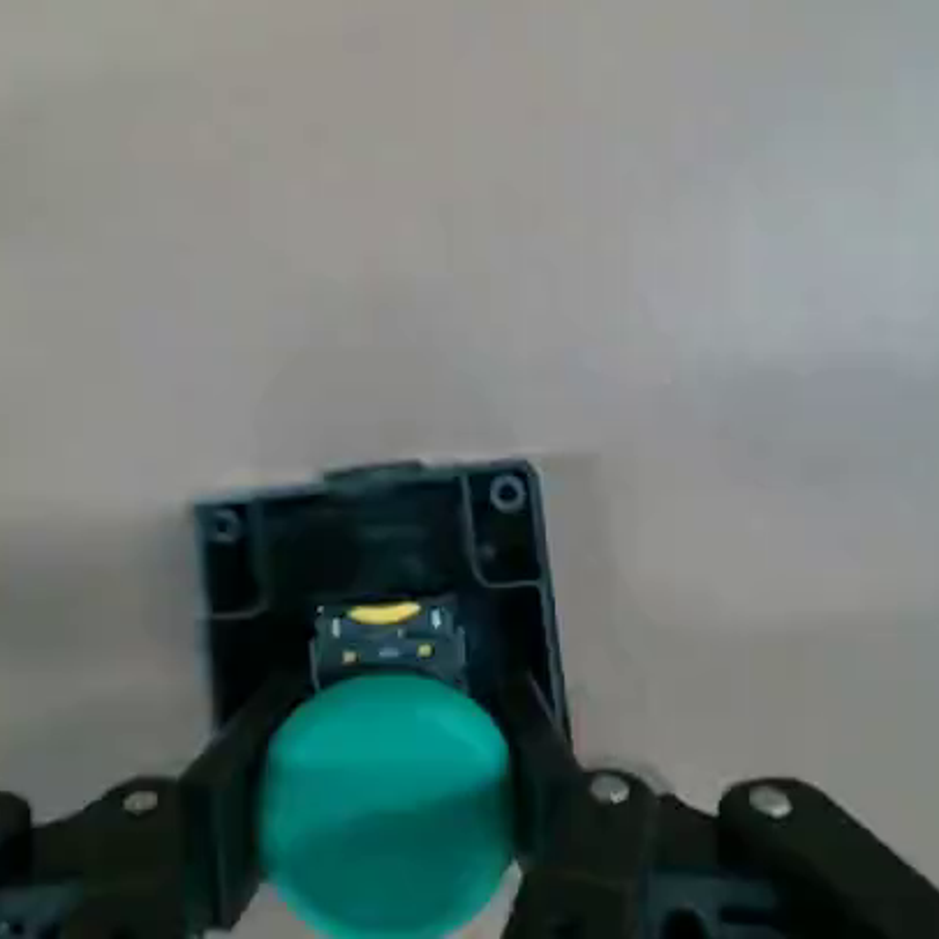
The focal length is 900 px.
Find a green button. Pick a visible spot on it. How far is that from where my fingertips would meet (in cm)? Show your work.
Where the fingertips would meet: pixel (407, 701), depth ≈ 15.6 cm
Green button: pixel (387, 803), depth ≈ 12.8 cm
Ahead = object depth - fingertip depth = 12.8 - 15.6 = -2.8 cm
Right of the fingertips ≈ -0.1 cm
Down from the fingertips ≈ 0.5 cm
Total distance = √(ahead² + right² + down²) = √((-2.8)² + (-0.1)² + 0.5²) = 2.8 cm
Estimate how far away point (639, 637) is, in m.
0.202
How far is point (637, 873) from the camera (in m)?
0.089
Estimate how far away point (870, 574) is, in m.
0.199
